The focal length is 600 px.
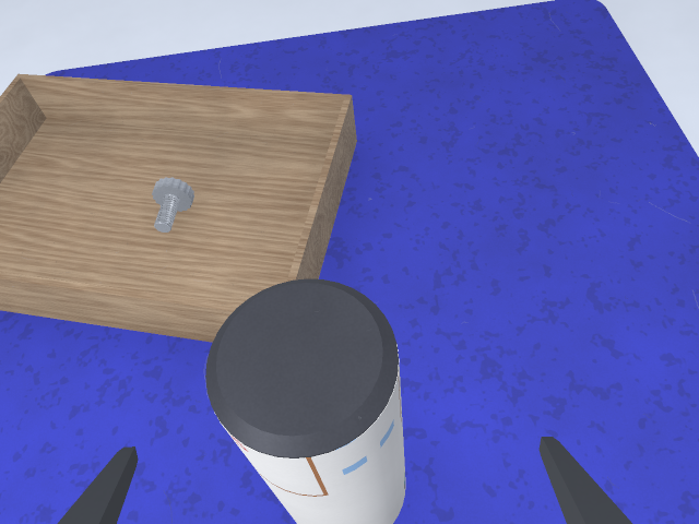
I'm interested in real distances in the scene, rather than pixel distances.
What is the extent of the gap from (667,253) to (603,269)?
37 millimetres

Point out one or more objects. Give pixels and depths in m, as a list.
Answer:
- can (315, 400): 0.151 m
- bolt (170, 201): 0.353 m
- tray (107, 209): 0.377 m

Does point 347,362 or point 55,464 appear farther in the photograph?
point 55,464

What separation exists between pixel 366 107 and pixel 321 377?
294 millimetres

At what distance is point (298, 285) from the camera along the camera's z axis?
17.2 cm

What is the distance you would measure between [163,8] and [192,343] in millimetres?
337

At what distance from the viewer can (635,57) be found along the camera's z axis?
1.372ft

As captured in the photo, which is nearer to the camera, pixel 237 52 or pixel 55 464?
pixel 55 464

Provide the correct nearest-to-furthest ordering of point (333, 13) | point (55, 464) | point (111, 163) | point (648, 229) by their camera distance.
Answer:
point (55, 464)
point (648, 229)
point (111, 163)
point (333, 13)

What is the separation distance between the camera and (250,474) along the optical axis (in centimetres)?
27.6

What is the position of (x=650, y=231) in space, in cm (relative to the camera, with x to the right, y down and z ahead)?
(16.8, -1.7, 33.3)

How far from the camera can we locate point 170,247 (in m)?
0.35

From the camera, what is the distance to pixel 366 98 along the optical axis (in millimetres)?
419

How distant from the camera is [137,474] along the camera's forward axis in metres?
0.28

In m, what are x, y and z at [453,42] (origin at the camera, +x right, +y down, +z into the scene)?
(0.078, -0.165, 0.447)

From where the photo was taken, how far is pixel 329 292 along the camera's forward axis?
0.17 meters

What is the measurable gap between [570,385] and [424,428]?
0.07m

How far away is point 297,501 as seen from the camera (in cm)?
18.9
